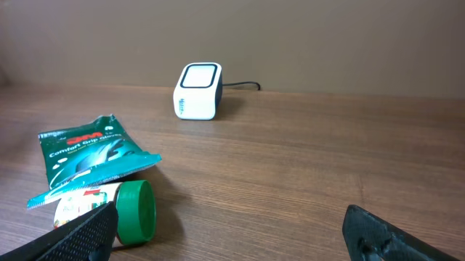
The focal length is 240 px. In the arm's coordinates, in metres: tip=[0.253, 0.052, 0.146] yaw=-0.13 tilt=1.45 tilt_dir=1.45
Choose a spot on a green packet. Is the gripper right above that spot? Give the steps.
Green packet: at (94, 155)
Spot straight below the gripper: below the picture
Gap right in the picture: about -0.220 m
Gap up in the picture: about 0.221 m
Picture right, in the arm's axes = (cos(yaw), sin(yaw)) = (cos(-0.13), sin(-0.13)) = (0.992, -0.130)
Picture up, in the arm's axes = (-sin(yaw), cos(yaw)) = (0.130, 0.992)
Move = gap right * picture right + gap up * picture up = -0.220 * (0.992, -0.130) + 0.221 * (0.130, 0.992) = (-0.190, 0.248) m
Goal = tip + move = (0.253, 0.052) + (-0.190, 0.248) = (0.063, 0.300) m
Length of the move = sqrt((-0.190)^2 + 0.248^2) = 0.312 m
Lined up (within 0.02 m)? 0.312 >= 0.02, so no
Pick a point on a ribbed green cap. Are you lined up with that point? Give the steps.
Ribbed green cap: at (136, 199)
Spot straight below the gripper: below the picture
Gap right in the picture: about -0.102 m
Gap up in the picture: about 0.102 m
Picture right, in the arm's axes = (cos(yaw), sin(yaw)) = (cos(-0.13), sin(-0.13)) = (0.992, -0.130)
Picture up, in the arm's axes = (-sin(yaw), cos(yaw)) = (0.130, 0.992)
Move = gap right * picture right + gap up * picture up = -0.102 * (0.992, -0.130) + 0.102 * (0.130, 0.992) = (-0.088, 0.114) m
Goal = tip + move = (0.253, 0.052) + (-0.088, 0.114) = (0.165, 0.166) m
Length of the move = sqrt((-0.088)^2 + 0.114^2) = 0.144 m
Lined up (within 0.02 m)? 0.144 >= 0.02, so no
